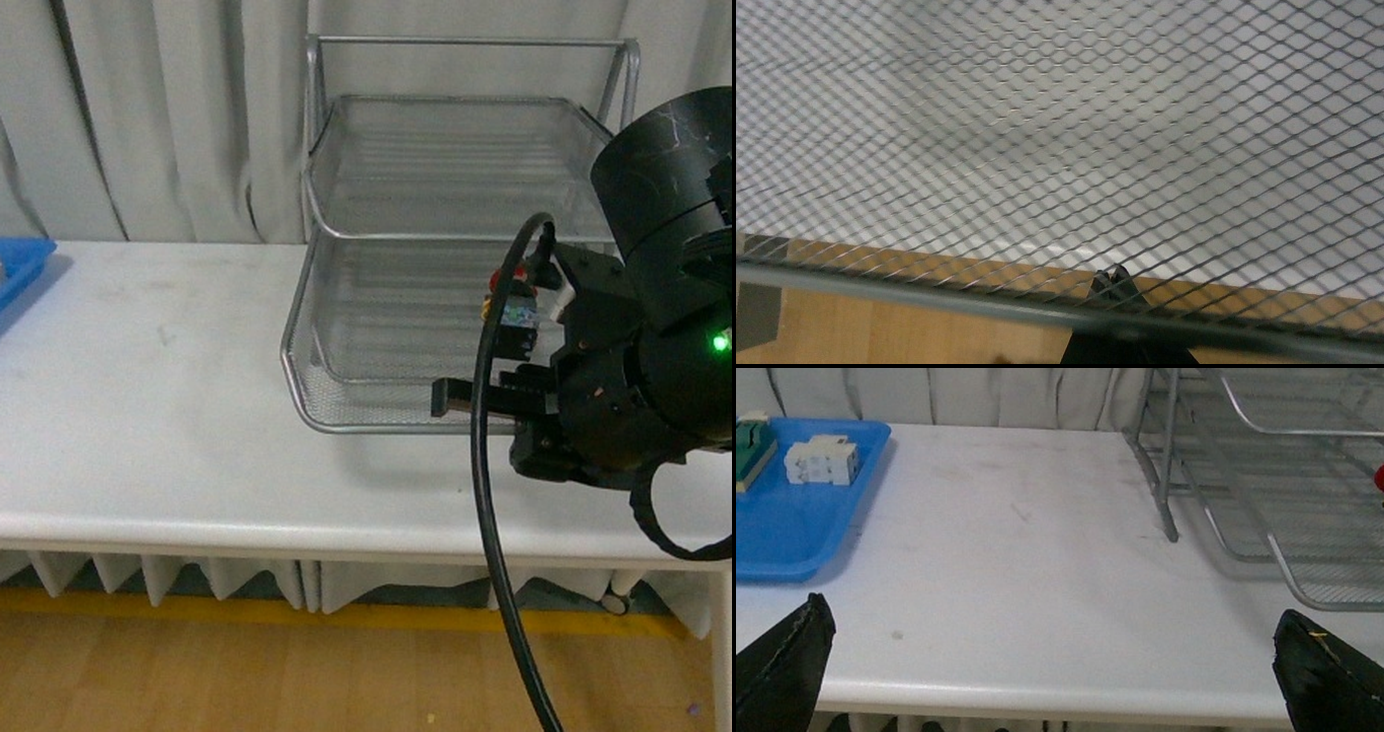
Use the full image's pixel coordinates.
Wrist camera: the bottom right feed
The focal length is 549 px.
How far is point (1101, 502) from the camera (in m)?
0.635
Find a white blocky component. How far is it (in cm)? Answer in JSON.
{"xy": [821, 461], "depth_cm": 65.3}
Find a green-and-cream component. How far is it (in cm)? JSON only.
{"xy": [740, 456], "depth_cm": 66.4}
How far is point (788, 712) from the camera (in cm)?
8.5
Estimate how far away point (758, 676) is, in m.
0.077
